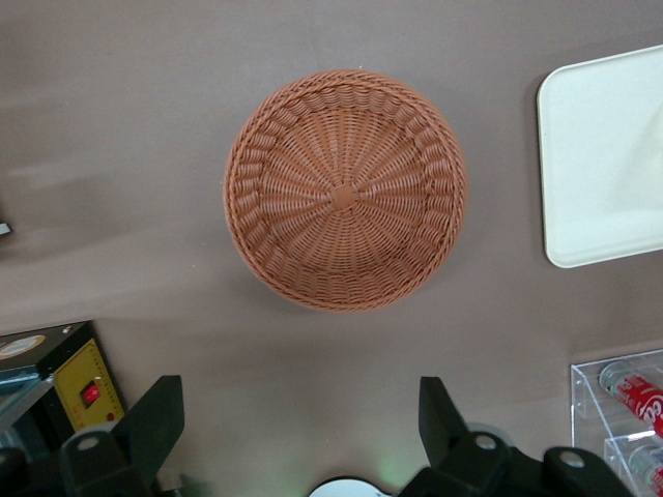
L/R offset to the reddish-brown basket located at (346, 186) from the tips?
1. right 0.030 m
2. left 0.030 m
1. right 0.030 m
how far ahead along the gripper direction is the reddish-brown basket
1. 0.096 m
2. 0.190 m
3. 0.377 m
4. 0.746 m
3. 0.377 m
